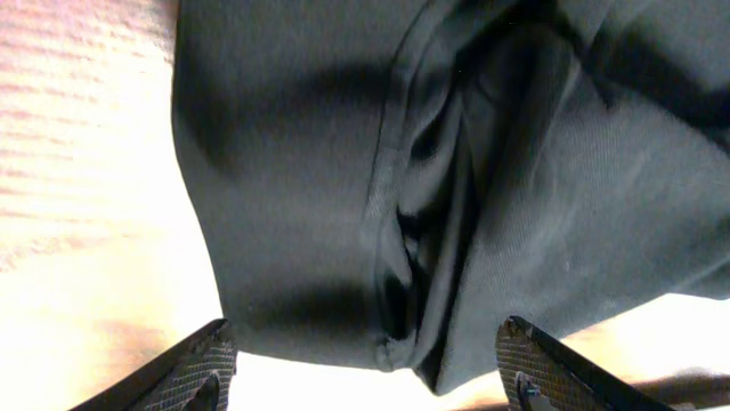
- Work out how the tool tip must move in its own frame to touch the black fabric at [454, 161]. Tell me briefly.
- 3.3 centimeters right, 2.6 centimeters up and 6.0 centimeters forward, relative to the hand.
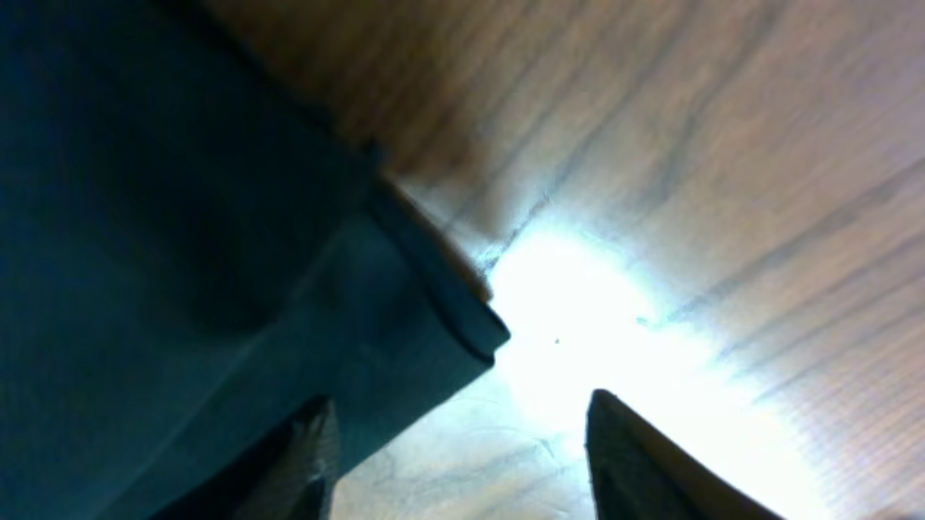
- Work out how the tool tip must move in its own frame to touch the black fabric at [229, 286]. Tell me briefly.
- 5.7 centimeters left, 1.6 centimeters up and 3.1 centimeters forward, relative to the hand.
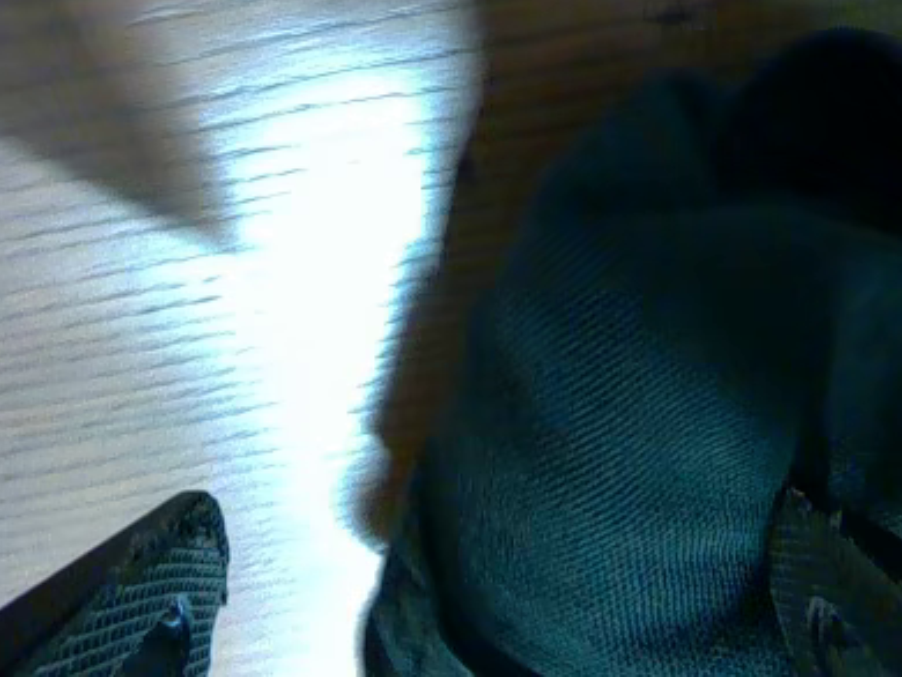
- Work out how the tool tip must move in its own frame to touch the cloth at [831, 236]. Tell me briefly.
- 4.2 centimeters right, 3.4 centimeters up and 1.4 centimeters forward, relative to the hand.
